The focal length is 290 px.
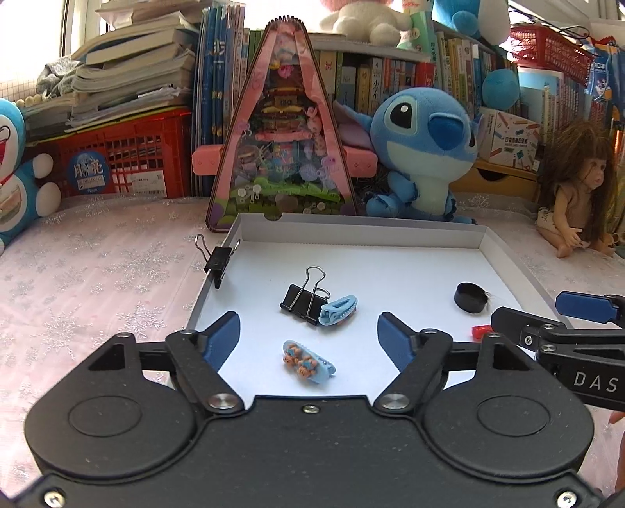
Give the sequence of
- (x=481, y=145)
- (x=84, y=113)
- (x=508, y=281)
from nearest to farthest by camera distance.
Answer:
(x=508, y=281)
(x=84, y=113)
(x=481, y=145)

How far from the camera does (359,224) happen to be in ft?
1.036

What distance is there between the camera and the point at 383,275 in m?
0.279

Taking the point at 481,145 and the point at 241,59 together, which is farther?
the point at 481,145

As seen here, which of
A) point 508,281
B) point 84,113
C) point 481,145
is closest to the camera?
point 508,281

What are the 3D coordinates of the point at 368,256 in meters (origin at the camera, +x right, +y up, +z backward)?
(0.061, -0.011, -0.304)

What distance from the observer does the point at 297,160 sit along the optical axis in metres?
0.322

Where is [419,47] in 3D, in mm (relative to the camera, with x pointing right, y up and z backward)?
(182, 334, -382)

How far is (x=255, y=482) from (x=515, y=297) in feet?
1.028

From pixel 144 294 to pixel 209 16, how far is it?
0.365 metres

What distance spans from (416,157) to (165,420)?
1.100 ft

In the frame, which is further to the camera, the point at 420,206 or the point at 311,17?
the point at 311,17

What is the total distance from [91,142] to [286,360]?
17.41 inches

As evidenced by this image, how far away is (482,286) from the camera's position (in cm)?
26.7

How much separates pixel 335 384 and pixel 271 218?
19.5 centimetres

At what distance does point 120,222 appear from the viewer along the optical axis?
1.100 ft

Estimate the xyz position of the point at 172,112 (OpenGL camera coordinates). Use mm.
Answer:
(-187, 181, -334)

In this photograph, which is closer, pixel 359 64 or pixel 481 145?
pixel 359 64

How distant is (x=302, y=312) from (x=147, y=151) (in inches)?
13.32

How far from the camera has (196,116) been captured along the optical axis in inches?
14.62

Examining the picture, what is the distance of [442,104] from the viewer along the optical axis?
0.945 feet

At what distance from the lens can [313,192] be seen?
33.6 cm

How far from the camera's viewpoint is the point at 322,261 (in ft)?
0.960
